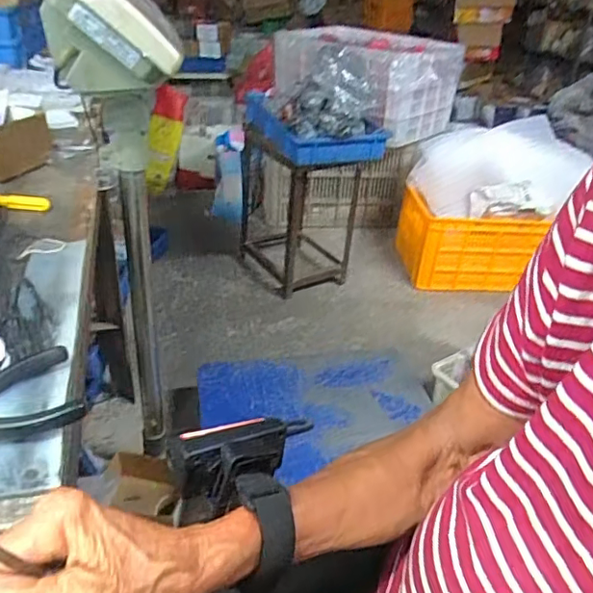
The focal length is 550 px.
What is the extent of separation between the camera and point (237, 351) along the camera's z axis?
1.512 metres

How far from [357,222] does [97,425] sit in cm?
115.4

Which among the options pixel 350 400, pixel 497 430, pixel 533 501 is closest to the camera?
pixel 533 501

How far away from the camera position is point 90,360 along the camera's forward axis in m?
1.260

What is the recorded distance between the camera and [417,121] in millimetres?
1874

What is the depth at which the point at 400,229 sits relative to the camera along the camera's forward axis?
6.109 ft

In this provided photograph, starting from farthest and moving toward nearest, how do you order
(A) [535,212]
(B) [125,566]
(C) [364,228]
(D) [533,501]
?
1. (C) [364,228]
2. (A) [535,212]
3. (D) [533,501]
4. (B) [125,566]

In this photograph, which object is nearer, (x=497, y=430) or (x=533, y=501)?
(x=533, y=501)

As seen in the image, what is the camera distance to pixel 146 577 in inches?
9.20

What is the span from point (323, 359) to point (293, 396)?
168mm

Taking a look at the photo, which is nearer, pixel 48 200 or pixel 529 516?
pixel 529 516

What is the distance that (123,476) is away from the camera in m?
1.107

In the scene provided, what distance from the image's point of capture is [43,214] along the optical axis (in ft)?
2.163

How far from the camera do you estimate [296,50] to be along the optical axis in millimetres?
1873

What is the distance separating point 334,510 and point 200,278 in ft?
4.893

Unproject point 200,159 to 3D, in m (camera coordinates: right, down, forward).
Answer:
(-0.395, -0.565, 2.258)

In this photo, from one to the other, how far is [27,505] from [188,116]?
81.24 inches

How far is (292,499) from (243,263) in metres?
1.565

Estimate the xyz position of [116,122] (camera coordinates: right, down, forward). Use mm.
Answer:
(-239, -231, 730)

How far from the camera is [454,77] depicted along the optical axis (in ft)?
6.164

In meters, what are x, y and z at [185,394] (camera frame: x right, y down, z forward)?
(-0.278, 0.244, 1.371)

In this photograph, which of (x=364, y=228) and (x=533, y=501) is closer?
(x=533, y=501)

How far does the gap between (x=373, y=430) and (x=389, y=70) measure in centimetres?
113.5
